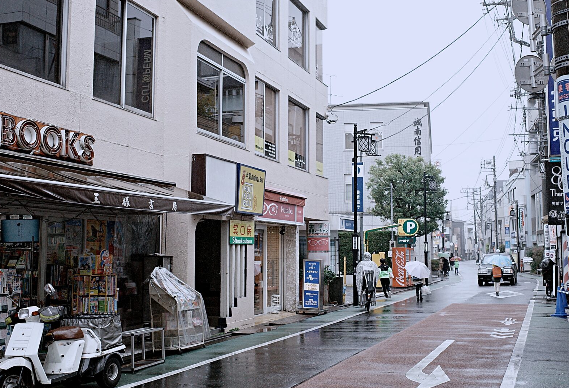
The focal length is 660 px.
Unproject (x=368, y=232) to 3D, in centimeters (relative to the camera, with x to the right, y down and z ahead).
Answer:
(563, 260, 4392)

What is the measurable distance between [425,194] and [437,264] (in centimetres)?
977

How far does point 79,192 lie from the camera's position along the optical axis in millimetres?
10564

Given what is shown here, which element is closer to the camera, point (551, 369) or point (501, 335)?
point (551, 369)

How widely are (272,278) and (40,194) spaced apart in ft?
45.1

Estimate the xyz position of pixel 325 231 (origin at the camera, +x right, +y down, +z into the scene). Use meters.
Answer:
(1.65, 1.49, 26.56)

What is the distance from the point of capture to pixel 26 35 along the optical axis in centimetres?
1231

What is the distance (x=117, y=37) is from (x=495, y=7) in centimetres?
1722

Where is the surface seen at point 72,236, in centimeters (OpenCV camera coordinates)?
(-408, 82, 1330)

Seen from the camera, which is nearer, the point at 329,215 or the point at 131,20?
the point at 131,20

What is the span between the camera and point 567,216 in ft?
27.4

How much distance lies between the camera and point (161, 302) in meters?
13.6

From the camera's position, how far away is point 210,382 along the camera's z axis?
10.9m

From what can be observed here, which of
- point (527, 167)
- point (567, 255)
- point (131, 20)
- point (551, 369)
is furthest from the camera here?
point (527, 167)

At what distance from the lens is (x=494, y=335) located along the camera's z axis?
1601cm

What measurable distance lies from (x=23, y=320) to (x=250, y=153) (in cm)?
1100

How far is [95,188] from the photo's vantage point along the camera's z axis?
10942mm

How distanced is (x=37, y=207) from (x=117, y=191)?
5.80 ft

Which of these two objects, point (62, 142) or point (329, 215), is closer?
point (62, 142)

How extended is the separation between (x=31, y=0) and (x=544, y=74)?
1421 centimetres

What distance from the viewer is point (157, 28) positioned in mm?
16066

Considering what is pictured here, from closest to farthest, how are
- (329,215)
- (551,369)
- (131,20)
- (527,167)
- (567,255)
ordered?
(567,255), (551,369), (131,20), (329,215), (527,167)

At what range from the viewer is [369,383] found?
10387 mm
